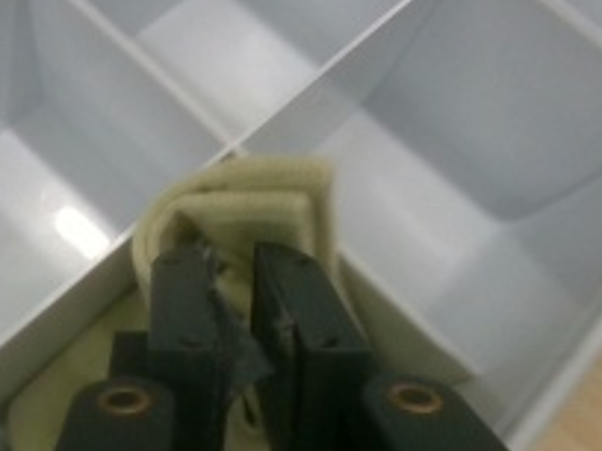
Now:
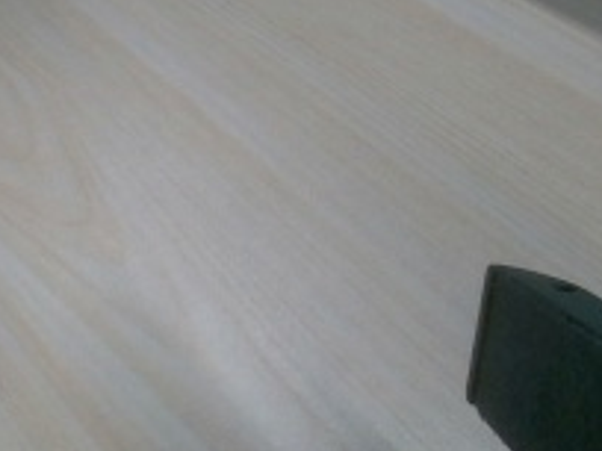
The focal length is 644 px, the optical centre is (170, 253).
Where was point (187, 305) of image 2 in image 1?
out of view
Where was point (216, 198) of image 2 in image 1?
out of view
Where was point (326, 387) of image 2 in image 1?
out of view
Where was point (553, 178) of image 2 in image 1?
out of view
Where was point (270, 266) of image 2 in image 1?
out of view
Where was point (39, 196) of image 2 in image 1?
out of view
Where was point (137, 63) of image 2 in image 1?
out of view
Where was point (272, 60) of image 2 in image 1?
out of view
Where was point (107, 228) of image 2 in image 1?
out of view
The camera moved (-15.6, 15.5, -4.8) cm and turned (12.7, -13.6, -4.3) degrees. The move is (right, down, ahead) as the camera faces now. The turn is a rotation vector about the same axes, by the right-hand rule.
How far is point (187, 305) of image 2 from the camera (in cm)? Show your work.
Same point in image 1: out of view, so can't triangulate
Depth ≈ 15.1 cm
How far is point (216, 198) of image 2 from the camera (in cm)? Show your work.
Same point in image 1: out of view, so can't triangulate
Depth ≈ 16.7 cm
